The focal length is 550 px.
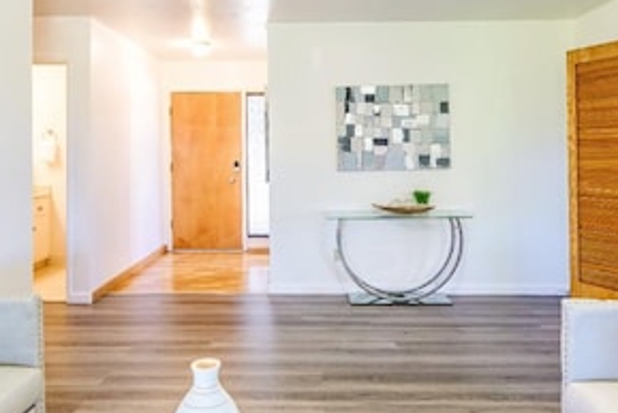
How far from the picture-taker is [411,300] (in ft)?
15.8

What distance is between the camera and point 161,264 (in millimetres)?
6403

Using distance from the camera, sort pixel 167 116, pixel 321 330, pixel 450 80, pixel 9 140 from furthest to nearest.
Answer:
1. pixel 167 116
2. pixel 450 80
3. pixel 321 330
4. pixel 9 140

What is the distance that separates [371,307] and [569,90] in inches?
93.2

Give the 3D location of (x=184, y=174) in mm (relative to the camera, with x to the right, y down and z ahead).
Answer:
(-1609, -442, 7022)

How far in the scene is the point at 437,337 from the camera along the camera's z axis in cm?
396

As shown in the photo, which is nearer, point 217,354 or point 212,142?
point 217,354

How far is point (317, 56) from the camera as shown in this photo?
4.80m

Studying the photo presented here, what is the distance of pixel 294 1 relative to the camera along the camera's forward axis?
3.99 metres

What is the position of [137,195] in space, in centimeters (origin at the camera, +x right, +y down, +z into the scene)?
(-188, -14, 598)

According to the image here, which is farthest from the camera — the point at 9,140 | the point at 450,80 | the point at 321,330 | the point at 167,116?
the point at 167,116

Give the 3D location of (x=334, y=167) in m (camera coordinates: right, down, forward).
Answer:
(0.22, -0.37, 4.93)

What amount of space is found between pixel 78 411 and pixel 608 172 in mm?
3770

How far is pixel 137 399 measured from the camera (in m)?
2.93

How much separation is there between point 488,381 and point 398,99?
2.52m

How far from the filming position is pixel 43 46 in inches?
175

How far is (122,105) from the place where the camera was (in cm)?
537

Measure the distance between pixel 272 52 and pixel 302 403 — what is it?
9.90ft

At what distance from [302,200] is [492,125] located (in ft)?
5.92

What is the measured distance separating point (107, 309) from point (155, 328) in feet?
2.41

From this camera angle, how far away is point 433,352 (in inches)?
145

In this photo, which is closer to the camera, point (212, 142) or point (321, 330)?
point (321, 330)

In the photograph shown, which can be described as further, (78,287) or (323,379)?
(78,287)
